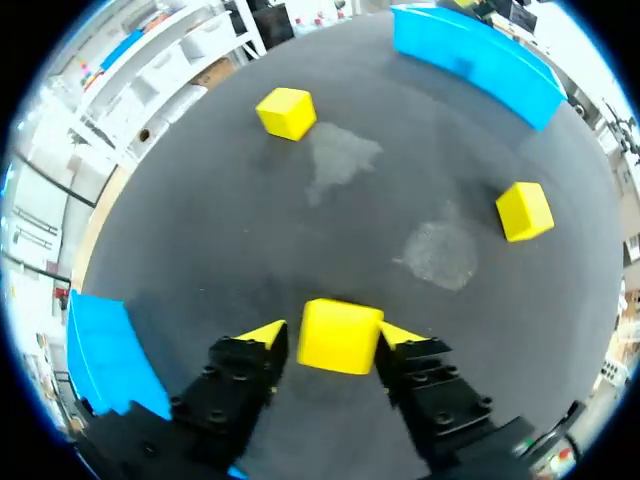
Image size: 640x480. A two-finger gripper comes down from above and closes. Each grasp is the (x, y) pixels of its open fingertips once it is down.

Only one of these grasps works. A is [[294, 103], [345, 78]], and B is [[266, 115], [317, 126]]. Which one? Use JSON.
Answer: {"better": "B", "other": "finger_hits_object"}

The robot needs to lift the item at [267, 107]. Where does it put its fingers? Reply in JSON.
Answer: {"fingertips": [[257, 138], [319, 103]]}

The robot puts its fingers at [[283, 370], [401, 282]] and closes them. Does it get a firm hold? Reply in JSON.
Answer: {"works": true}

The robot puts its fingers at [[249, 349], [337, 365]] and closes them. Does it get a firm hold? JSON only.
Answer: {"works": false, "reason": "finger_hits_object"}

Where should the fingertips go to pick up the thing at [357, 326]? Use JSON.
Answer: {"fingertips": [[291, 321], [393, 339]]}

